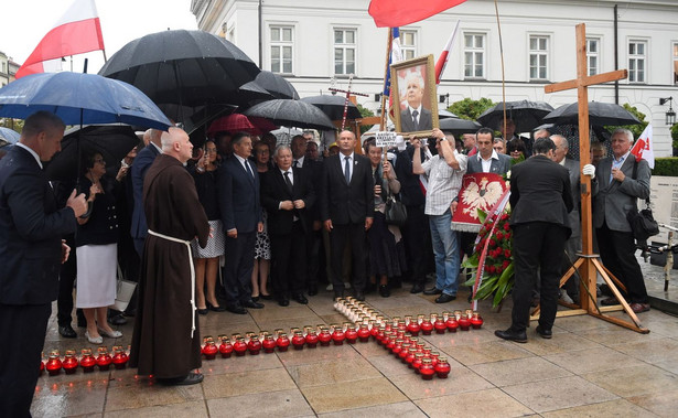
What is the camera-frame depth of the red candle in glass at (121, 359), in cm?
517.2
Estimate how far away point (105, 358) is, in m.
5.148
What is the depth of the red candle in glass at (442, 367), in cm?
480.5
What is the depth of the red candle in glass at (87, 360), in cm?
510.5
